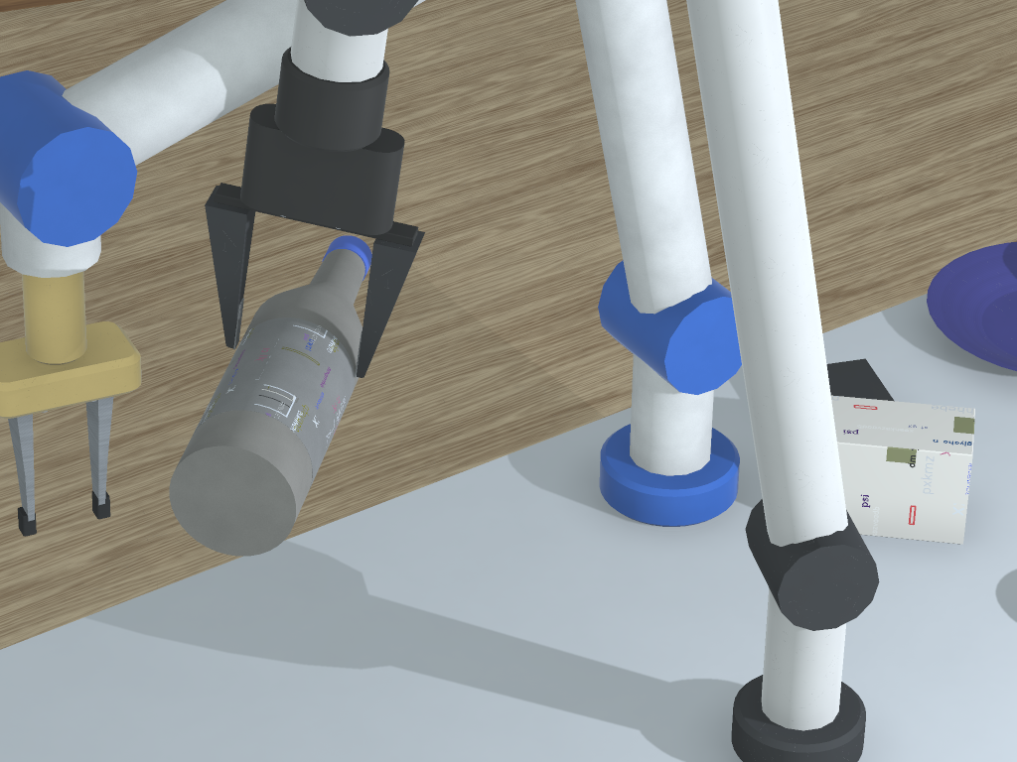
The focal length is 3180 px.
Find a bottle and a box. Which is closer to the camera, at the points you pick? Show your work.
Bottle: pixel (274, 412), depth ≈ 186.1 cm
Box: pixel (905, 467), depth ≈ 240.3 cm
Depths: 186.1 < 240.3
Closer to the camera: bottle
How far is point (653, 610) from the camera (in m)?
2.36
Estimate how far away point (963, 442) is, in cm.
240.3
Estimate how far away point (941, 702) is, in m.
2.27
